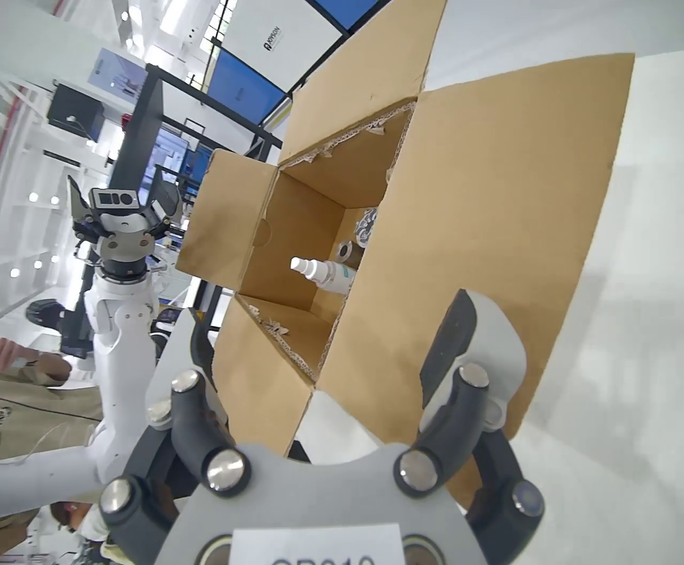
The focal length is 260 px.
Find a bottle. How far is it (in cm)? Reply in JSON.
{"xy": [322, 270], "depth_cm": 32.3}
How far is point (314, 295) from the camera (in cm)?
51.5
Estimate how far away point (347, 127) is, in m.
0.26
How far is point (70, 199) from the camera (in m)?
0.29
